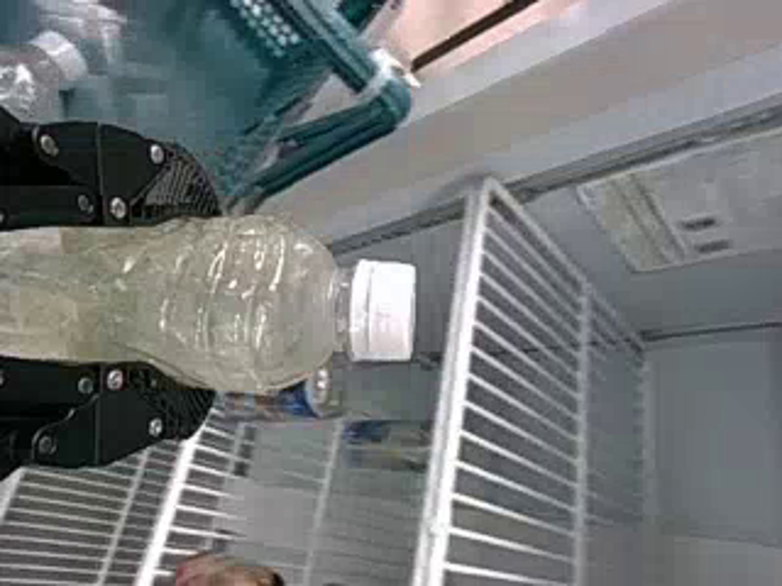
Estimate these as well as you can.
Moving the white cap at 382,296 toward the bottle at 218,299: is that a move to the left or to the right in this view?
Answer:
Left.
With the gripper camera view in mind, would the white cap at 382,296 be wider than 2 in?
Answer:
No.
